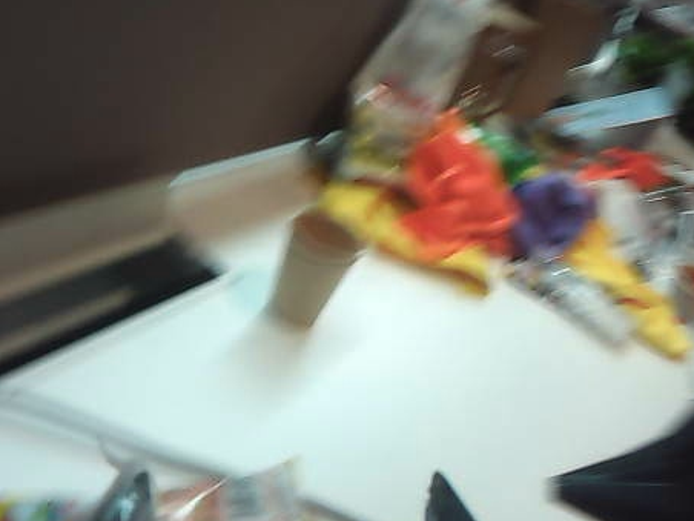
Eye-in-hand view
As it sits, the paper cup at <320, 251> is 100 millimetres tall.
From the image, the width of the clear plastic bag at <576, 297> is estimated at 56 millimetres.
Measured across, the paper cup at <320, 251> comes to 56 millimetres.
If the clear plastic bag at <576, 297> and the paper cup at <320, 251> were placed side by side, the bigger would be the clear plastic bag.
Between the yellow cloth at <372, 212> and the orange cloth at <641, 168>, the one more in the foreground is the yellow cloth.
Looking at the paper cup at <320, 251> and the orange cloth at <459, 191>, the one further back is the orange cloth.
